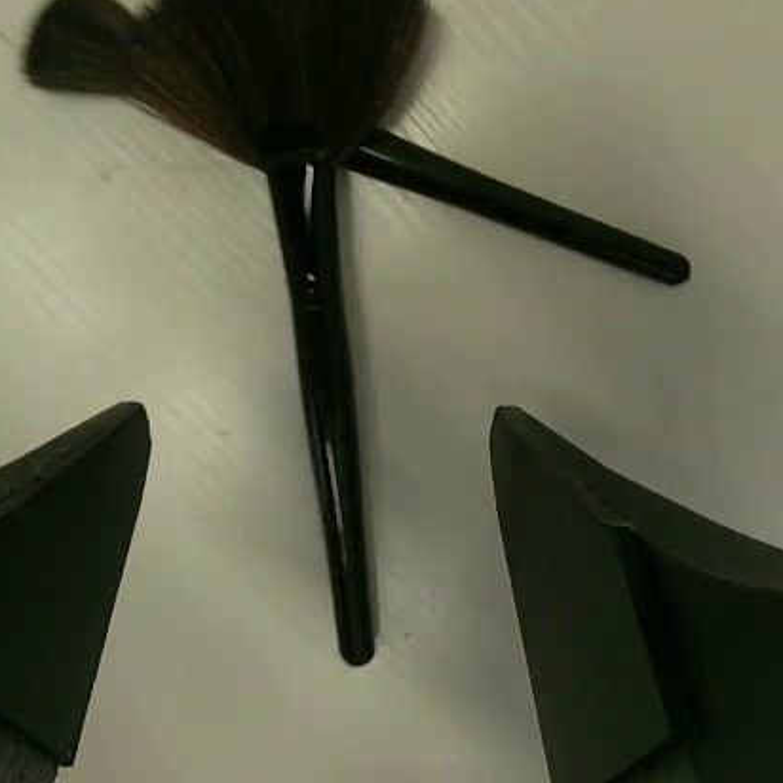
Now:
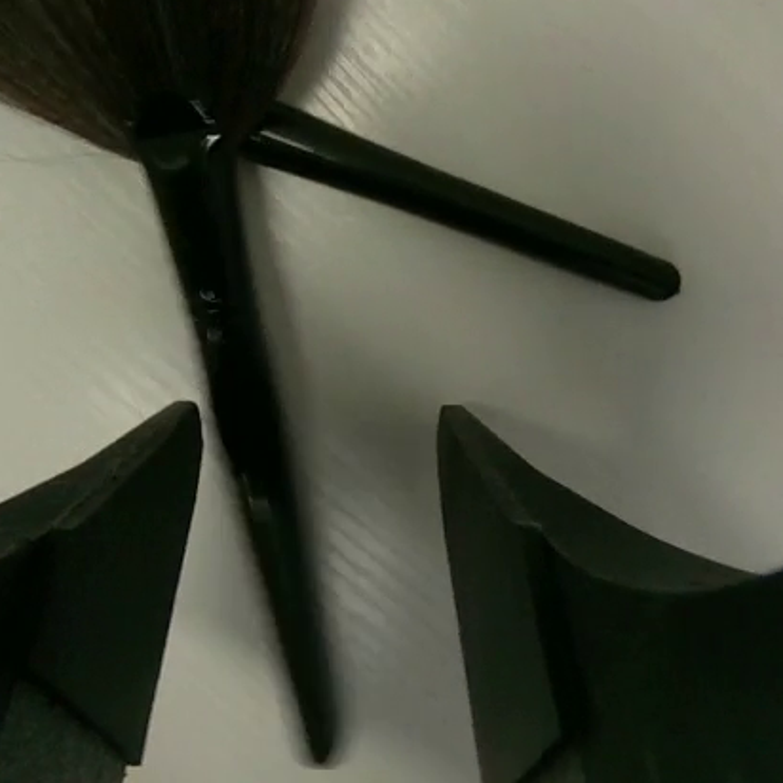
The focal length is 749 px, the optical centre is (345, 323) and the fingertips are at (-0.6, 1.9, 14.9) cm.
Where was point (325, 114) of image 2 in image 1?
[412, 137]
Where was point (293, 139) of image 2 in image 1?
[386, 156]
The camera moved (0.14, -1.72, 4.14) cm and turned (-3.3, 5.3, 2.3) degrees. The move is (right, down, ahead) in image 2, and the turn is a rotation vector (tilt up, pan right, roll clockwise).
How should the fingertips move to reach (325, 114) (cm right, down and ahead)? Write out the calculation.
Same point in image 1: (412, 137)
Lens distortion: small
Without the rotation = (412, 137) rotated by (3.3, -5.3, -2.3) degrees = (335, 90)
Disparity in y = 90 - 114 = -24 px
Pixels from centre = 90 - 323 = -233 px
Depth = (focal length * move down - pixels from centre * move ahead) / disparity = (749 * (-1.72) - (-233) * 4.14) / (-24) = (-1288.28 - (-964.62)) / (-24) = -323.66 / (-24) = 13.5 cm
Right of the camera = (x - centre x) * depth / focal length = (325 - 345) * 13.5 / 749 = -0.4 cm
Down from the camera = (y - centre y) * depth / focal length = (114 - 323) * 13.5 / 749 = -3.8 cm
From the fingertips = (right, down, depth) - fingertips = (-0.4, -3.8, 13.5) - (-0.6, 1.9, 14.9) = (0.2, -5.7, -1.4) cm
If I closed now, would that point be between the fingertips? no
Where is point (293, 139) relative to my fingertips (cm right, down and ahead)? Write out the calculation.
Same point in image 1: (386, 156)
Lens distortion: small
Without the rotation = (386, 156) rotated by (3.3, -5.3, -2.3) degrees = (309, 110)
Disparity in y = 110 - 139 = -29 px
Pixels from centre = 110 - 323 = -213 px
Depth = (focal length * move down - pixels from centre * move ahead) / disparity = (749 * (-1.72) - (-213) * 4.14) / (-29) = (-1288.28 - (-881.82)) / (-29) = -406.46 / (-29) = 14.0 cm
Right of the camera = (x - centre x) * depth / focal length = (293 - 345) * 14.0 / 749 = -1.0 cm
Down from the camera = (y - centre y) * depth / focal length = (139 - 323) * 14.0 / 749 = -3.4 cm
From the fingertips = (right, down, depth) - fingertips = (-1.0, -3.4, 14.0) - (-0.6, 1.9, 14.9) = (-0.4, -5.3, -0.9) cm
If I closed now, would that point be between the fingertips? no
